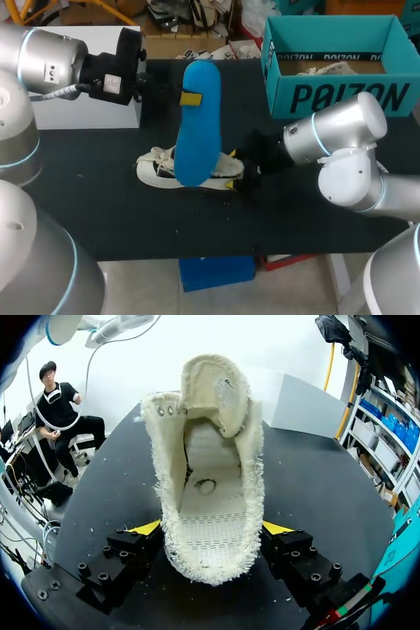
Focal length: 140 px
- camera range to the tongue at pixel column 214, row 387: 13 centimeters
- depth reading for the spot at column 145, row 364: 104 centimeters
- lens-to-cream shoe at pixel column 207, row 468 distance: 17 centimeters
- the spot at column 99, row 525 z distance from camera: 11 centimeters
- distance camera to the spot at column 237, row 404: 12 centimeters
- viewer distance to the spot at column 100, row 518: 12 centimeters
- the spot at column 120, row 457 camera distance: 19 centimeters
